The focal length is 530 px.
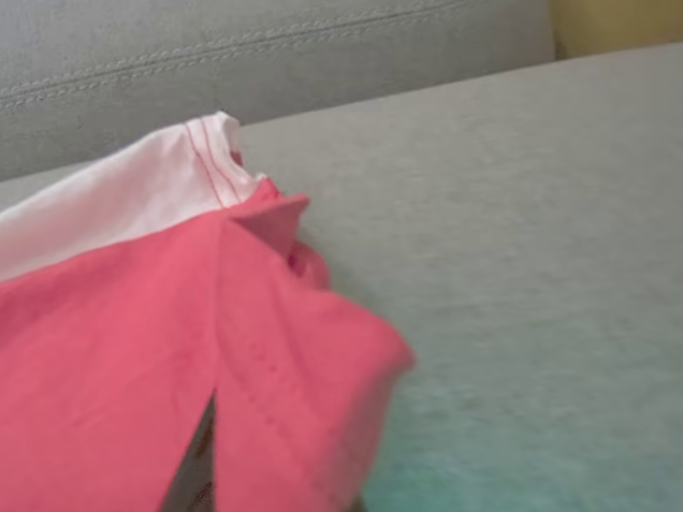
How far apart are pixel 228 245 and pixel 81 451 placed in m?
0.06

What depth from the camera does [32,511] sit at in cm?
9.1

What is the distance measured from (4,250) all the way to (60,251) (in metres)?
0.01

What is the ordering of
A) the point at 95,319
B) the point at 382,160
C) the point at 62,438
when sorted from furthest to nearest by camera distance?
the point at 382,160 > the point at 95,319 > the point at 62,438

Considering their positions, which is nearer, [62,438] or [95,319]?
[62,438]

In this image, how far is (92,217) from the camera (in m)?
0.14

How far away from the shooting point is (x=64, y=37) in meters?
0.31

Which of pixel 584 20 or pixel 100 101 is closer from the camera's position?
pixel 100 101

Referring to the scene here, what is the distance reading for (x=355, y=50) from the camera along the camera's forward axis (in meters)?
0.33

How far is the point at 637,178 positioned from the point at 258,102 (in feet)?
0.70

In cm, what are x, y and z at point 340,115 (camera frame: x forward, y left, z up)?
(21.0, 0.1, 5.2)

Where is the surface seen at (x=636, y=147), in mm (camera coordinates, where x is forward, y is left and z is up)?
(185, -90, 33)

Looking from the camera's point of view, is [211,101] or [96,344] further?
[211,101]

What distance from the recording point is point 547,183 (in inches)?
6.82

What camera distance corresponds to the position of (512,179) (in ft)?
0.57

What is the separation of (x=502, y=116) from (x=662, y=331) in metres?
0.10

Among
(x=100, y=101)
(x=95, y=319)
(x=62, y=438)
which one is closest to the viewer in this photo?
(x=62, y=438)

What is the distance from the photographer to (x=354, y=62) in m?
0.33

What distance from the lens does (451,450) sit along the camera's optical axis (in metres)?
0.11

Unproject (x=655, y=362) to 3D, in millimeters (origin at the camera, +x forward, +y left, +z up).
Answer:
(128, -70, -24)

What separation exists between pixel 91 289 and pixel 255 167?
77mm

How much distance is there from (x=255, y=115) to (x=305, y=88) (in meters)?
0.03

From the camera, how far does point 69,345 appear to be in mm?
119
